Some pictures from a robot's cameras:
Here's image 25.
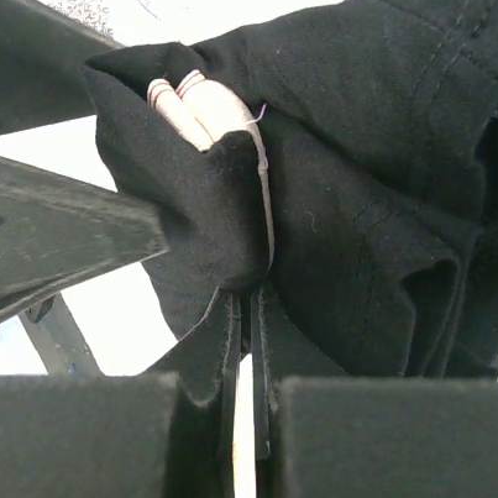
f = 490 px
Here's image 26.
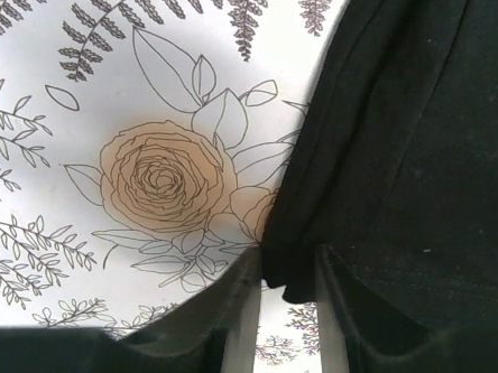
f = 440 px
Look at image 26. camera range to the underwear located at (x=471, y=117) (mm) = 130
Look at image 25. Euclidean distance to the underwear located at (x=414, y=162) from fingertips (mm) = 71
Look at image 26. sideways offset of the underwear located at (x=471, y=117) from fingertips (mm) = 54 to the right
